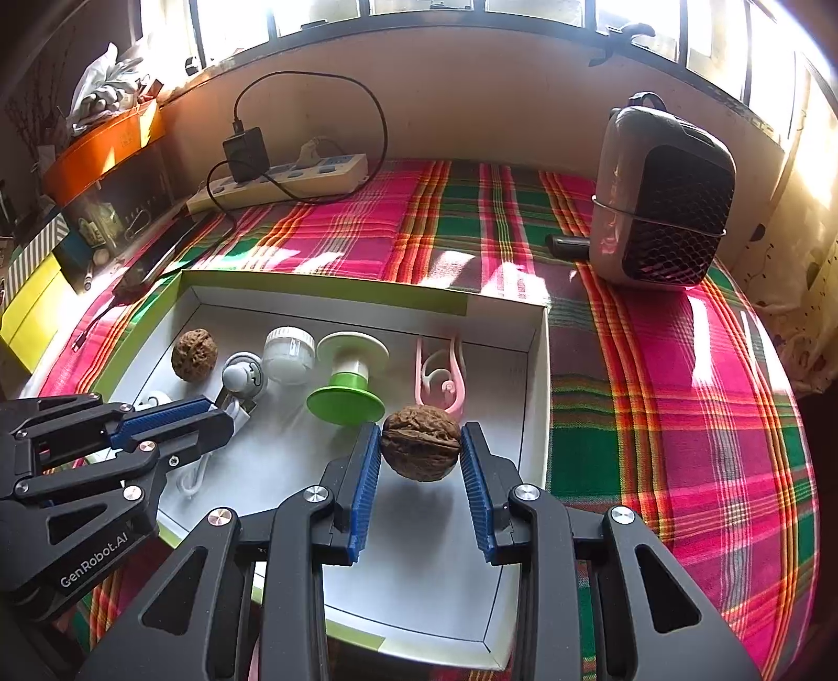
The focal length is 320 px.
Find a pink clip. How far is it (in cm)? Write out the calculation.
Pixel: (440, 386)
Endpoints: (415, 378), (463, 379)
Apparent size = sqrt((463 - 415)**2 + (379 - 378)**2) = 48 px
True size ~ 2.1 cm
Depth = focal length * true size / apparent size = 320 * 2.1 / 48 = 14.0 cm
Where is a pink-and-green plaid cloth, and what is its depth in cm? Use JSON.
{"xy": [676, 419], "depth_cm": 13.4}
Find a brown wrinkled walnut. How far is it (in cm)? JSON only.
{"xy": [420, 438], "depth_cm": 10.8}
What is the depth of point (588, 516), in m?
0.071
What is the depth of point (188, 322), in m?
0.198
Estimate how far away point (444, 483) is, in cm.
12.7
